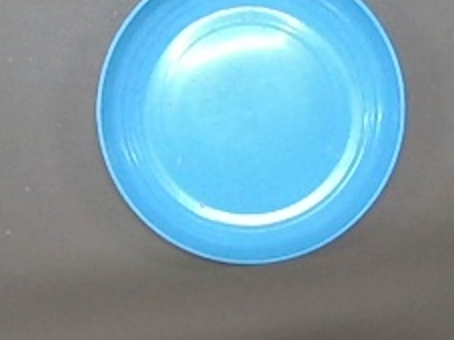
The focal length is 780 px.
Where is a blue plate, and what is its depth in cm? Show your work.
Pixel: (253, 91)
Endpoints: (97, 110), (405, 110)
Size in the image = 405 - 97 = 308 px
Physical size ≈ 19.9 cm
Depth = focal length · physical size / size in the image = 780 · 19.9 / 308 = 50.4 cm
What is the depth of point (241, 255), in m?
0.514
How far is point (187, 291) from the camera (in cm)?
53.9
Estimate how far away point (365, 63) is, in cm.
50.4
